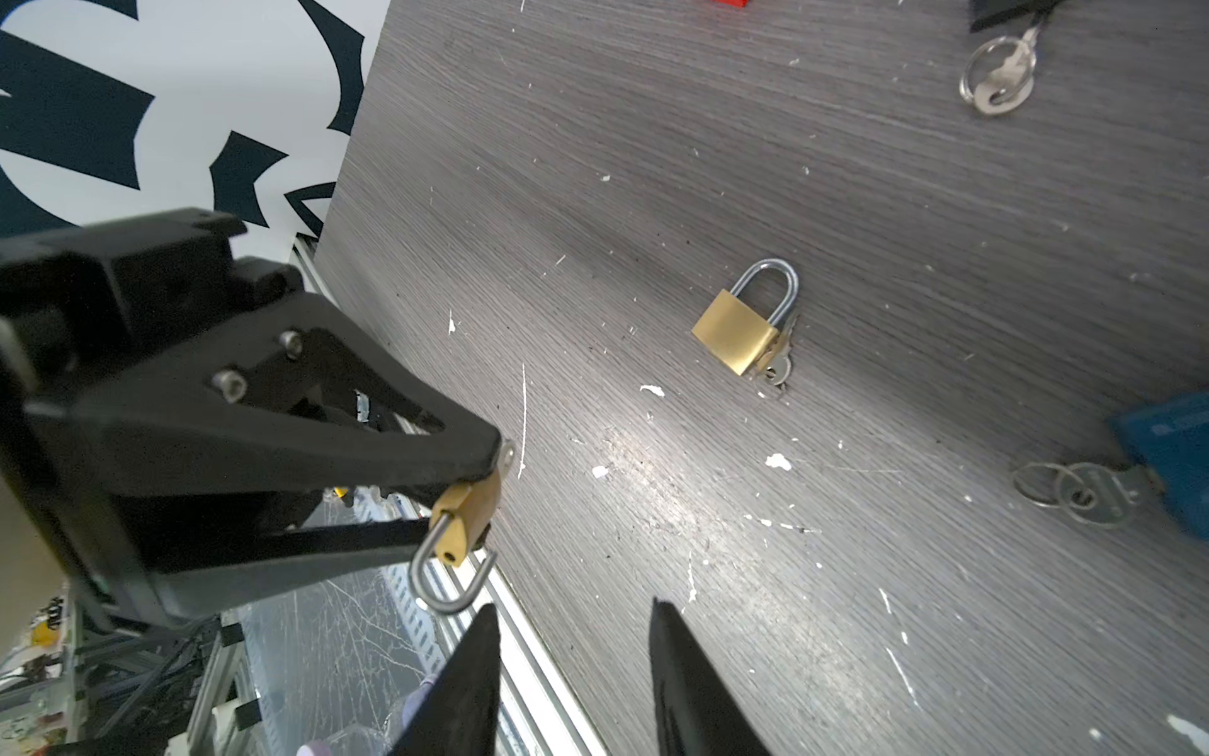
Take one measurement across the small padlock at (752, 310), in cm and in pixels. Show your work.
Actual size ≈ 3.1 cm
Edges: (729, 291), (779, 332)
Size in pixels = √((779 − 729)² + (332 − 291)²) = 65 px
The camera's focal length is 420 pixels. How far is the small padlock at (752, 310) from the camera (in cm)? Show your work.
Distance from the camera = focal length × actual size / size in pixels = 420 × 3.1 / 65 = 20.0 cm
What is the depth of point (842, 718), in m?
0.184
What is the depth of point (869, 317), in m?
0.185
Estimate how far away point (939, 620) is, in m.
0.166
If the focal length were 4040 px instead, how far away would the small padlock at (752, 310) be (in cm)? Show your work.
Distance from the camera = focal length × actual size / size in pixels = 4040 × 3.1 / 65 = 192.7 cm
